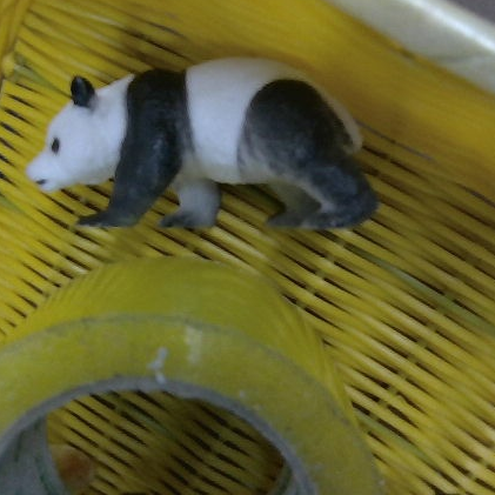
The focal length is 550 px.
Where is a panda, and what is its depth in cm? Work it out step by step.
Position in the image: (228, 119)
Opposite edges: (46, 141), (360, 144)
Apparent span = √((360 - 46)² + (144 - 141)²) = 314 px
Actual span ≈ 8.1 cm
Distance = focal length · actual span / apparent span = 550 · 8.1 / 314 = 14.2 cm
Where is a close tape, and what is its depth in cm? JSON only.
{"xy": [194, 329], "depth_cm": 11.3}
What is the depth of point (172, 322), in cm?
11.3
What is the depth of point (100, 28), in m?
0.16
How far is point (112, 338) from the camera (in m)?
0.11
